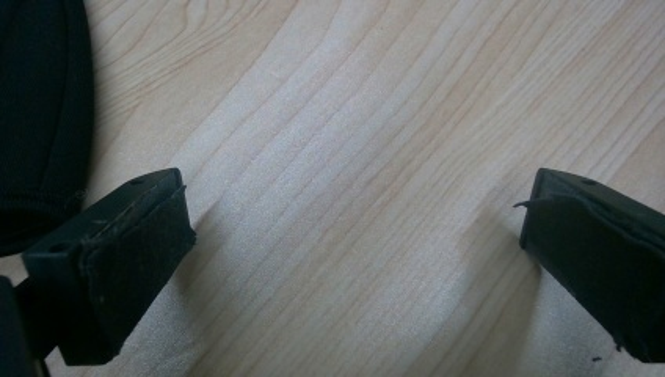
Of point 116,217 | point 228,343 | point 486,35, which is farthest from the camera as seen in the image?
point 486,35

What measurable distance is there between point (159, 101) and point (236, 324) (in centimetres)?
7.6

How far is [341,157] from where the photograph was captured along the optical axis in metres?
0.104

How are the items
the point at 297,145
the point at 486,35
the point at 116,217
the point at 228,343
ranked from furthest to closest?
the point at 486,35
the point at 297,145
the point at 228,343
the point at 116,217

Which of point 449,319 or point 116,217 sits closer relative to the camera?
point 116,217

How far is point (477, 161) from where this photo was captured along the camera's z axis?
0.105 meters

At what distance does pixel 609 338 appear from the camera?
0.281 ft

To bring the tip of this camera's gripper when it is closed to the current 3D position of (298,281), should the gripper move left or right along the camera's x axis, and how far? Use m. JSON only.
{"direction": "left", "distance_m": 0.019}

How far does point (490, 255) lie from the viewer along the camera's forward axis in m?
0.093

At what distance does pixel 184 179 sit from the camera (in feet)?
0.333

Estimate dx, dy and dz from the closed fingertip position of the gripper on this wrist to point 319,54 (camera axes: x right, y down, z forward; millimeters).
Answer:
(-15, -54, 8)

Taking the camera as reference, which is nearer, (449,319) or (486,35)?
(449,319)

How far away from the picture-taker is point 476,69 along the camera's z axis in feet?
0.391

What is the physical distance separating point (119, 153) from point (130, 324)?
0.204 ft

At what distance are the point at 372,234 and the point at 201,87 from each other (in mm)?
75

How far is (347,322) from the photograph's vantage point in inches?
3.41

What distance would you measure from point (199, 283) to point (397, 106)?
0.264ft

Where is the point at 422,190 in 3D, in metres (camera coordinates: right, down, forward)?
(0.027, 0.001, 0.101)

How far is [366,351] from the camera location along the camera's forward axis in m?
0.084

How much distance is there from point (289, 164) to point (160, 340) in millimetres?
58

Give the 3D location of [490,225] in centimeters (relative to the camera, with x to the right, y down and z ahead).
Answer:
(4.5, 1.1, 9.7)

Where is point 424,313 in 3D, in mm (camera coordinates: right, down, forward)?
(24, 32, 87)

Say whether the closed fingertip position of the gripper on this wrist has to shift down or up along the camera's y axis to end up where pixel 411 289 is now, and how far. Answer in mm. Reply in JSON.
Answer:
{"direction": "down", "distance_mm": 20}

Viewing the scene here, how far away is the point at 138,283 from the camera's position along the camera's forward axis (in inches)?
2.55

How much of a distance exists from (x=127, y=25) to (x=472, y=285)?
14.7 cm

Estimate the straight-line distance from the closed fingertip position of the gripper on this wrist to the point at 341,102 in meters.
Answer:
0.035

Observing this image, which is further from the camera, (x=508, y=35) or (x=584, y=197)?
(x=508, y=35)
